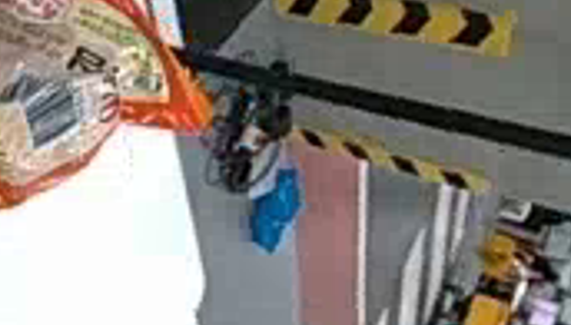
Operator: For the spot at (240, 213) and the spot at (542, 300), whose distance to the camera is larger?
(A) the spot at (542, 300) (B) the spot at (240, 213)
Robot: (A) the spot at (542, 300)
Operator: Which is nearest the camera out of the spot at (180, 24) and the spot at (207, 240)?
(A) the spot at (207, 240) (B) the spot at (180, 24)
Robot: (B) the spot at (180, 24)
Operator: From the camera's point of view, how much farther is the spot at (273, 283) than the spot at (270, 147)?
(A) 130 cm (B) 73 cm (C) 233 cm
Robot: (B) 73 cm
Operator: Estimate the camera's range to the spot at (556, 200).
(A) 376 cm (B) 530 cm (C) 267 cm
Robot: (C) 267 cm
